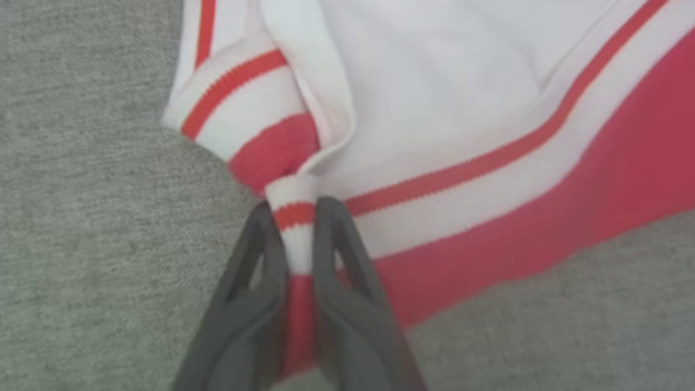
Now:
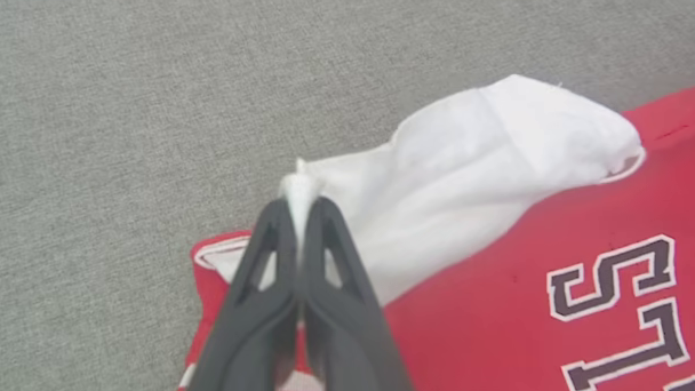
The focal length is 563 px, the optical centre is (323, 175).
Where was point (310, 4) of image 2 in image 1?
out of view
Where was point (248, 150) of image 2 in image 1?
out of view
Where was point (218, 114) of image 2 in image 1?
out of view
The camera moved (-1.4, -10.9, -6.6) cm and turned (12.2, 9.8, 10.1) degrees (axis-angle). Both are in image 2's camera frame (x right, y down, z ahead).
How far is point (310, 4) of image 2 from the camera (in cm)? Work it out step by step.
Same point in image 1: out of view, so can't triangulate
Depth ≈ 33.6 cm
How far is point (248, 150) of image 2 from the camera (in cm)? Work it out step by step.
Same point in image 1: out of view, so can't triangulate
Depth ≈ 27.4 cm
